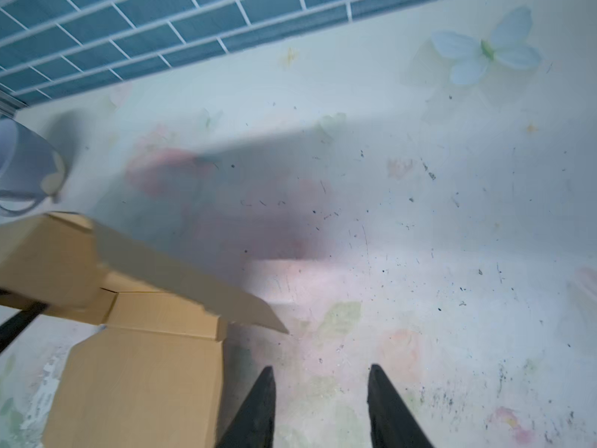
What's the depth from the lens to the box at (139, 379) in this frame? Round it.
~25cm
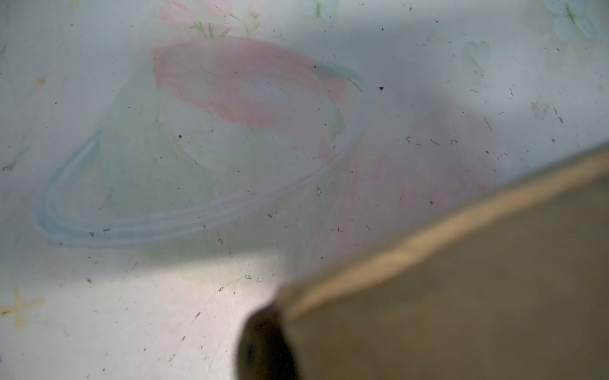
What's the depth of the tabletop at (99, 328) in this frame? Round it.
~15cm
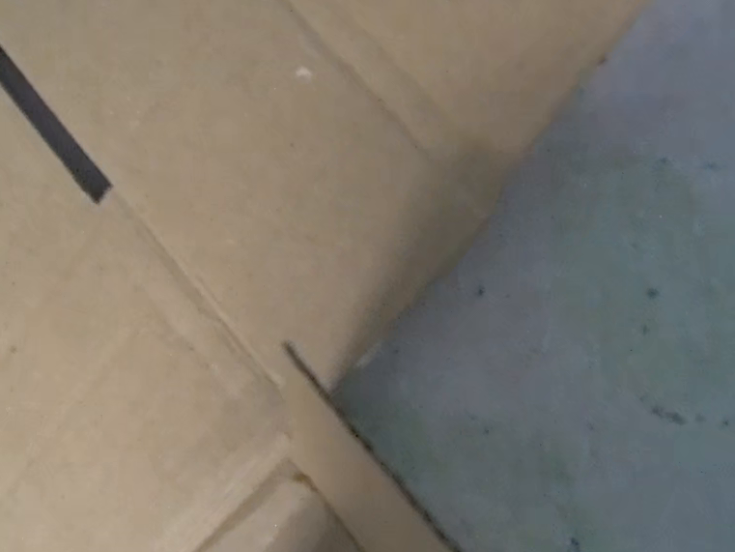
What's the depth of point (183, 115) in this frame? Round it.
~10cm
